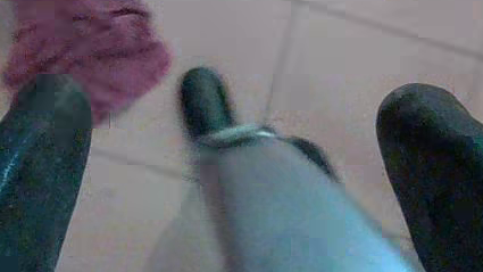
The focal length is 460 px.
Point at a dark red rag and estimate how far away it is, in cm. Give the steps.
Pixel: (81, 29)
Edges: (12, 33), (165, 46)
Span in the image = sqrt((165 - 12)^2 + (46 - 33)^2) = 154 px
Physical span ≈ 22.5 cm
Distance = focal length * physical span / span in the image = 460 * 22.5 / 154 = 67.2 cm
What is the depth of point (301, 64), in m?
0.677
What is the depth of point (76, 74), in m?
0.658
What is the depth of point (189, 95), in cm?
65.8
